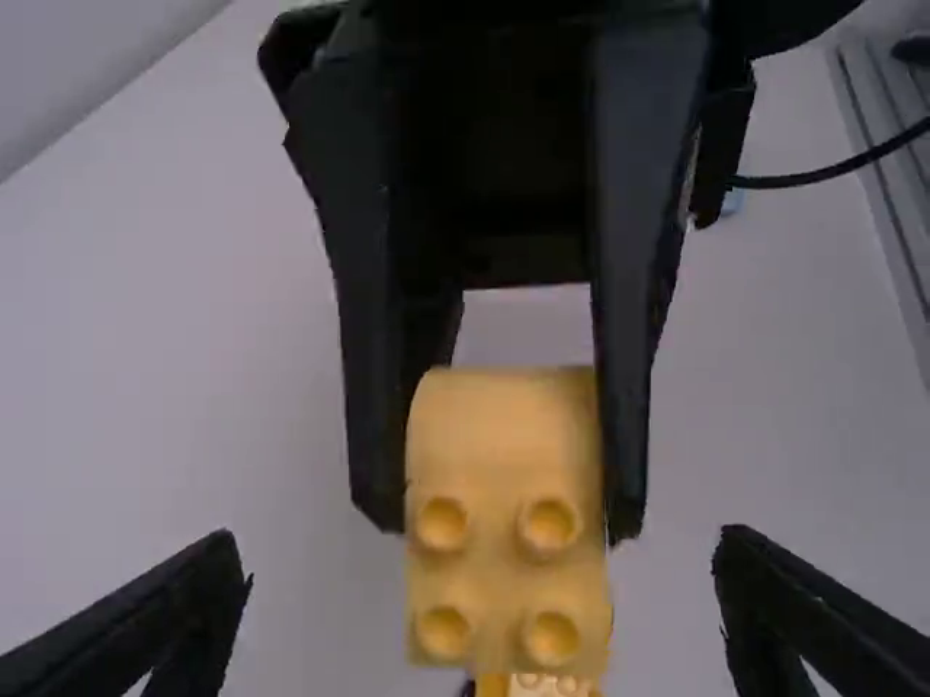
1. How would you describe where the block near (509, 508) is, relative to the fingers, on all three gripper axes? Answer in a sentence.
In the tool frame, the block near (509, 508) is offset from the fingertips by 4 mm right, 17 mm up and 7 mm back.
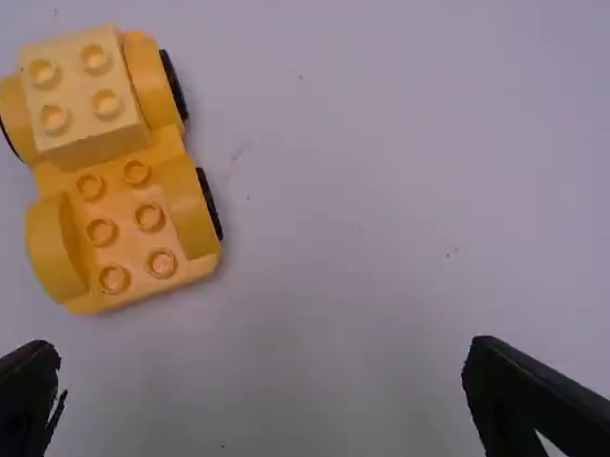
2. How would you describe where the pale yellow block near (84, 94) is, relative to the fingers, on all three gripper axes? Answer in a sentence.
In the tool frame, the pale yellow block near (84, 94) is offset from the fingertips by 55 mm left, 46 mm up and 62 mm forward.
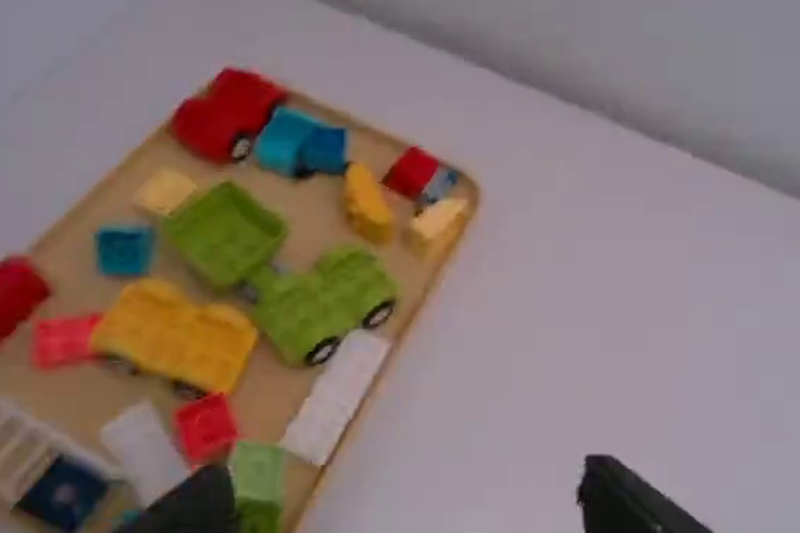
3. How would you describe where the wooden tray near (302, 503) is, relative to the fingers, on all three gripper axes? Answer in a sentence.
In the tool frame, the wooden tray near (302, 503) is offset from the fingertips by 64 mm left, 191 mm down and 172 mm forward.
